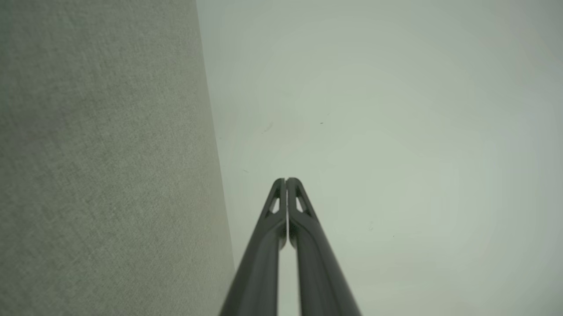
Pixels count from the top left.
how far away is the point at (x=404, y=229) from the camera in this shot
74.1 cm or so.

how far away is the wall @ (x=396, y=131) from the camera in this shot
67.1 cm or so.

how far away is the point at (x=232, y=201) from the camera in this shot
79.8 cm or so.

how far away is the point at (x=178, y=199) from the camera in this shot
23.6 cm or so.

